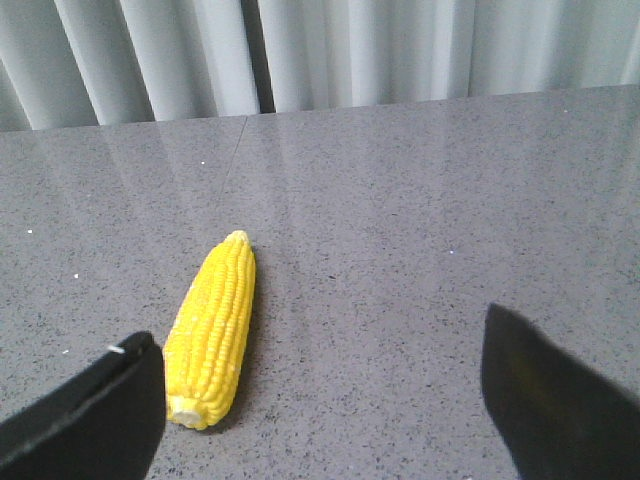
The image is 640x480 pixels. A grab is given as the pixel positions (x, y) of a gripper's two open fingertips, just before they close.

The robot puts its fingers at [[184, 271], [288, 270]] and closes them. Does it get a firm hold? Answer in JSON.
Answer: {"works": false, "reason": "off_balance"}

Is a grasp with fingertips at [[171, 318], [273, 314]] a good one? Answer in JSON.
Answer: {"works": true}

